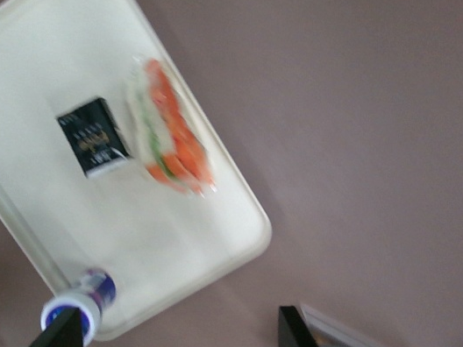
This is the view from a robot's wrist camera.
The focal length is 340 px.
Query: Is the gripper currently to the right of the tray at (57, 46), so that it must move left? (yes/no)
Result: yes
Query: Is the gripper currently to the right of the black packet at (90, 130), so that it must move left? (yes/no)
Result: yes
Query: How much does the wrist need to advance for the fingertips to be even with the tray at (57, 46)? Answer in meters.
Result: 0.242 m
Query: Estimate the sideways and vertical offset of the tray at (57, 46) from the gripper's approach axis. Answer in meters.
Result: left by 0.155 m / up by 0.187 m
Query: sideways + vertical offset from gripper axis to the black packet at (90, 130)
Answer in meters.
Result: left by 0.112 m / up by 0.094 m
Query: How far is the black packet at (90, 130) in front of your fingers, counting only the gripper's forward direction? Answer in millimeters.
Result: 216 mm
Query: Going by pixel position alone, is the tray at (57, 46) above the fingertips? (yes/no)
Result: yes
